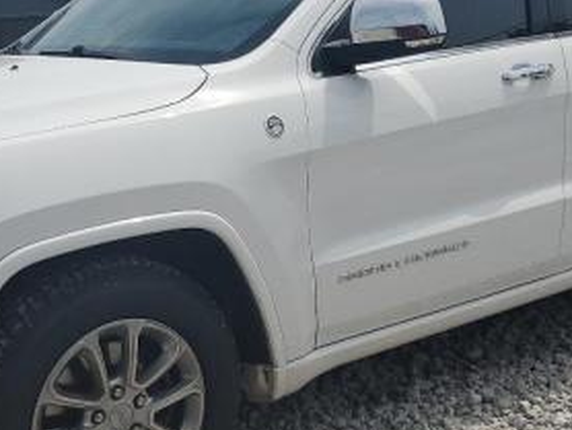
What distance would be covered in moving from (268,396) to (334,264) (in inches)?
17.5

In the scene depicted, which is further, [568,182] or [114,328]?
[568,182]

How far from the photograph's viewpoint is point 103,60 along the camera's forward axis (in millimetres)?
3510

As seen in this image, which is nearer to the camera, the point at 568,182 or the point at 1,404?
the point at 1,404

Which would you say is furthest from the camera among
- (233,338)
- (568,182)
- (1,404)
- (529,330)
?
(529,330)

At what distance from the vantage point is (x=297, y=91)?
3.26m

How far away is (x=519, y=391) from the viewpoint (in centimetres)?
417

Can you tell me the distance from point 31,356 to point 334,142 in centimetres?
111

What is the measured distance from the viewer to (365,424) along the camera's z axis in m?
3.89

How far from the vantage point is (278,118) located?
318cm

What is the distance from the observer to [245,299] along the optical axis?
10.5 ft

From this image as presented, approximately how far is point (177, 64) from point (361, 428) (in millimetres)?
1441

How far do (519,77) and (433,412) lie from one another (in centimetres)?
122

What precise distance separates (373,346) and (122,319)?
96 cm

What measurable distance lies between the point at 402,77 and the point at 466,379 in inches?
53.1

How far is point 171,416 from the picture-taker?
3095mm

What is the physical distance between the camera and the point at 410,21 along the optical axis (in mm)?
3213

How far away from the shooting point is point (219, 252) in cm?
315

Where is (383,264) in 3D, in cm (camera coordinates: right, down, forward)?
(30, 15, 343)

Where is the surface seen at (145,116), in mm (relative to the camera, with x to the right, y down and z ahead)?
(-375, -262, 2960)

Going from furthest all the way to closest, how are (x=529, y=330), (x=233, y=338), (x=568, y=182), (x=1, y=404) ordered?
(x=529, y=330)
(x=568, y=182)
(x=233, y=338)
(x=1, y=404)

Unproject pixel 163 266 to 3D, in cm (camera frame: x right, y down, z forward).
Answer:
(-33, 14, 301)

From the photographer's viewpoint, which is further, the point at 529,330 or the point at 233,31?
the point at 529,330
